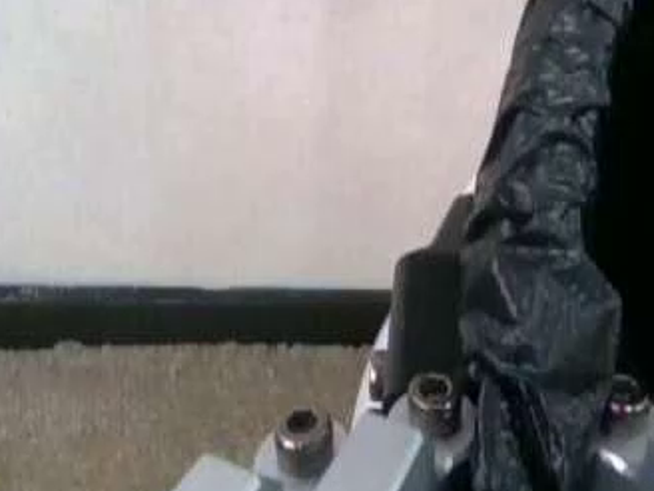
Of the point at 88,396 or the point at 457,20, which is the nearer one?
the point at 457,20

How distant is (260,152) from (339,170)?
0.06 meters

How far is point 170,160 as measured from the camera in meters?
0.46

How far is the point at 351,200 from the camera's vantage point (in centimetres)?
49.6

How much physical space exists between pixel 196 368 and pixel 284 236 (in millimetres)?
119

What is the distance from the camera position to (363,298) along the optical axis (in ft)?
1.85

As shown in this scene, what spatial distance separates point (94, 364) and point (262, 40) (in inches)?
10.15

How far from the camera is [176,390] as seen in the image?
0.55m

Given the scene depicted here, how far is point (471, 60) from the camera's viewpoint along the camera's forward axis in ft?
1.41

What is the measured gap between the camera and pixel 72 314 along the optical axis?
529 millimetres

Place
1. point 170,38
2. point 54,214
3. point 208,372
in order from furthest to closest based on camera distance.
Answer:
point 208,372 > point 54,214 > point 170,38

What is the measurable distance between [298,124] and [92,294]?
197mm

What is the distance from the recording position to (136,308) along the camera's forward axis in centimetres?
53.4

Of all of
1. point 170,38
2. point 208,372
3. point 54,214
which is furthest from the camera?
point 208,372

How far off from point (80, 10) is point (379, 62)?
0.18m

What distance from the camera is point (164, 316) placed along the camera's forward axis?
544mm

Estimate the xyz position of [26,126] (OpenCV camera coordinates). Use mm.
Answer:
(-183, -55, 432)

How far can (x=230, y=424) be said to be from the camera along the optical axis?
0.54 meters

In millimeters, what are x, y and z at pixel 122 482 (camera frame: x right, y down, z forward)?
(-147, 130, 504)

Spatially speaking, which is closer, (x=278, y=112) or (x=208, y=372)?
(x=278, y=112)

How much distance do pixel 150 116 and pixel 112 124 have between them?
0.94 inches

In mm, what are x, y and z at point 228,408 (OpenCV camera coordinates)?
(-77, 99, 546)

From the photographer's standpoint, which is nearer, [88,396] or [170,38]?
[170,38]
